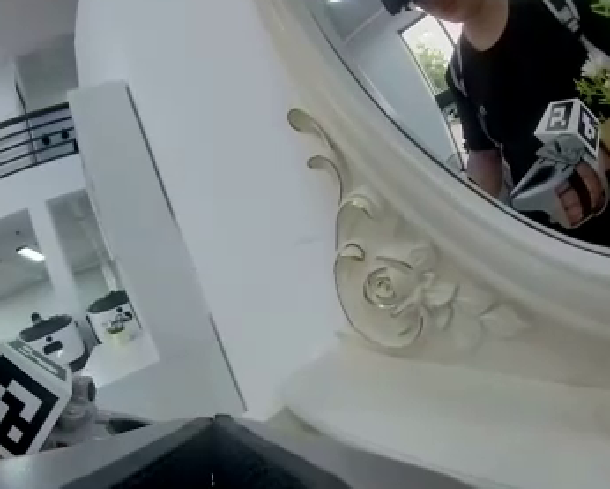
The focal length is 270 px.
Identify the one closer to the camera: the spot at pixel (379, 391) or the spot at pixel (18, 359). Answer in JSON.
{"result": "spot at pixel (18, 359)"}
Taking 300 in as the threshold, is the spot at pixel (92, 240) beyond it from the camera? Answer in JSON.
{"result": false}
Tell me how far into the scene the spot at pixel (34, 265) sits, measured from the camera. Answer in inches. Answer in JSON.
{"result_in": 108}
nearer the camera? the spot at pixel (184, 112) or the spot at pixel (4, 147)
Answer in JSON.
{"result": "spot at pixel (184, 112)"}
